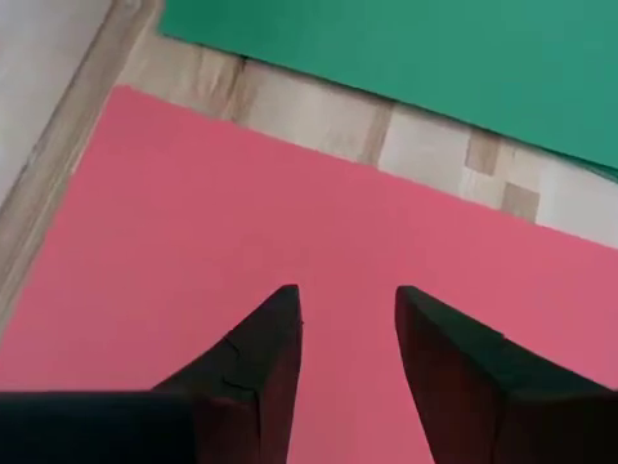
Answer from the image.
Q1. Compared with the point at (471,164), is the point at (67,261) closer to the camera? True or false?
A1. true

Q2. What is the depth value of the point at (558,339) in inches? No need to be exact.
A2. Relative to the camera, the point at (558,339) sits at a depth of 8 in.

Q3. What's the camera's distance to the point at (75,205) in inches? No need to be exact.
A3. The camera sees the point at (75,205) at a depth of 7 in.

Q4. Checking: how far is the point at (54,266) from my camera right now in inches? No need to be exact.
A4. Seen from the camera, the point at (54,266) lies at a depth of 7 in.

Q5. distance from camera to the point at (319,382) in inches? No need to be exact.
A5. Seen from the camera, the point at (319,382) lies at a depth of 7 in.

